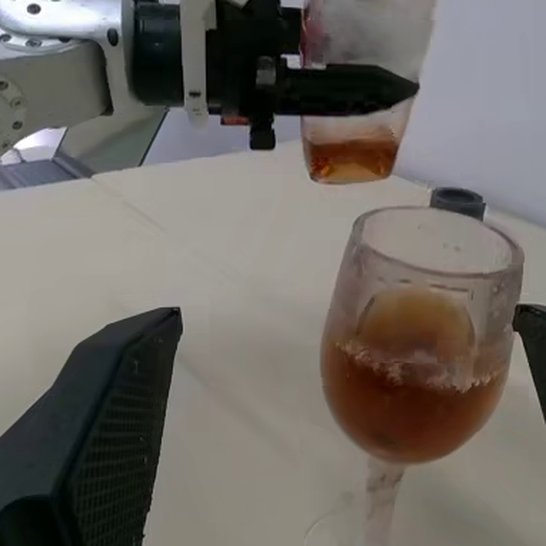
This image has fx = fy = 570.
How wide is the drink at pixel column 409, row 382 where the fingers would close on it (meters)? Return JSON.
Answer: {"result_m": 0.059}
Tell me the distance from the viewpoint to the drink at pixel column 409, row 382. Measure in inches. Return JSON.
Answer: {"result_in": 7.5}
